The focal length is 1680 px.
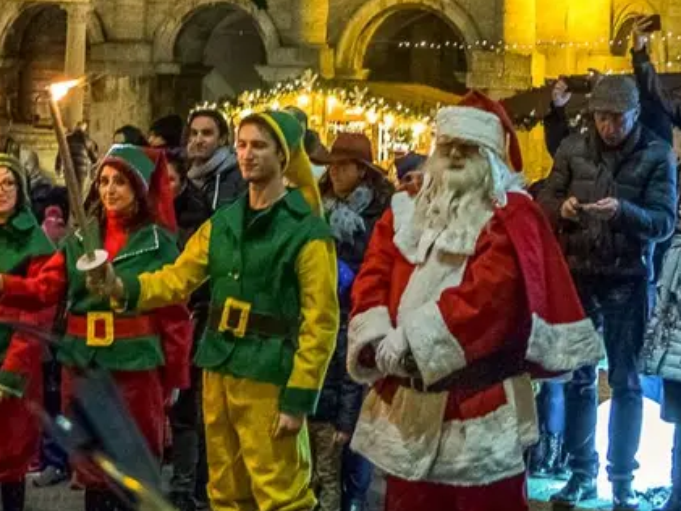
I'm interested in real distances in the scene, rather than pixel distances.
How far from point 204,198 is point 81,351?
268 centimetres

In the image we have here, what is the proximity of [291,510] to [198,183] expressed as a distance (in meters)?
3.43

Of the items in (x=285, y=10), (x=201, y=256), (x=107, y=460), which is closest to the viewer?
(x=107, y=460)

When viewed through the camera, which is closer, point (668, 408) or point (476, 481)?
point (476, 481)

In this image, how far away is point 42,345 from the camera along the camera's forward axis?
7.51 metres

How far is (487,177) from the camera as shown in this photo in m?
5.94

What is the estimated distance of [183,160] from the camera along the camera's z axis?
10.8 m

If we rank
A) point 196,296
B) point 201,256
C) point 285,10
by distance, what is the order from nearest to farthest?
point 201,256, point 196,296, point 285,10

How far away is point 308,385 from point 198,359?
641 millimetres

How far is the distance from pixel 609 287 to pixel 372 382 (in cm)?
267

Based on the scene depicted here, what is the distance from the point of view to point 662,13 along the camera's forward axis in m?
27.7

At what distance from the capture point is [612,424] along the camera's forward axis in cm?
811

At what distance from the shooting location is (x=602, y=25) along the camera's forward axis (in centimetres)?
2583

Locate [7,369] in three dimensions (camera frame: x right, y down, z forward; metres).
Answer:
(-1.38, 0.47, 6.95)

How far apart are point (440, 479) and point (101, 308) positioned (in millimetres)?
1933

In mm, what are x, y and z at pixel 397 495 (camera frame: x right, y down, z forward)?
(196, 839, 5909)

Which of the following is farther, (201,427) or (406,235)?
(201,427)

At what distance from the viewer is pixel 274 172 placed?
6575 millimetres

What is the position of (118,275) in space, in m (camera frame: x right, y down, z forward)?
(-0.90, 0.08, 6.77)

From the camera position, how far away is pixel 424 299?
19.2 feet

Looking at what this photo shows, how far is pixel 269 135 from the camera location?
6527 millimetres

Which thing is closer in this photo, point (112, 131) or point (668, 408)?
point (668, 408)

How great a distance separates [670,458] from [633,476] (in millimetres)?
468
